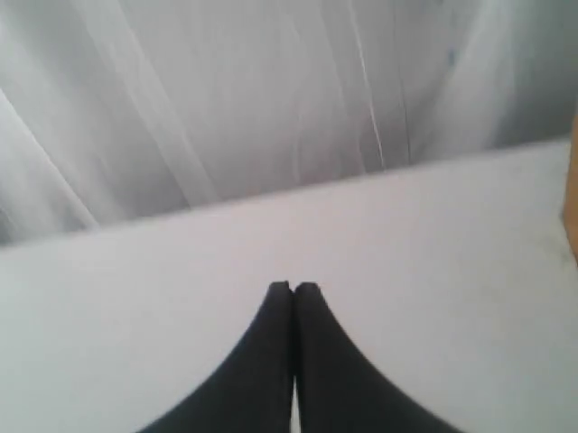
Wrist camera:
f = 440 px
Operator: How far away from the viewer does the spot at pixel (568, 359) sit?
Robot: ~15.7 inches
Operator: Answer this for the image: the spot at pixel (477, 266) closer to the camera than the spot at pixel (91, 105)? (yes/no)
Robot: Yes
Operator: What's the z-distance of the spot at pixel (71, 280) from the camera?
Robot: ~27.0 inches
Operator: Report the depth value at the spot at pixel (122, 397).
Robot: ~18.6 inches
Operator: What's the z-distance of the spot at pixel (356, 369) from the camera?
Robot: ~3.0 inches
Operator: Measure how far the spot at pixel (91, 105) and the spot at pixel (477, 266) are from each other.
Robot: ~23.5 inches
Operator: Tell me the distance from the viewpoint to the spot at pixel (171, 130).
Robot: ~28.6 inches
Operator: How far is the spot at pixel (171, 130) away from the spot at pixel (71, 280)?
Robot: ~10.9 inches
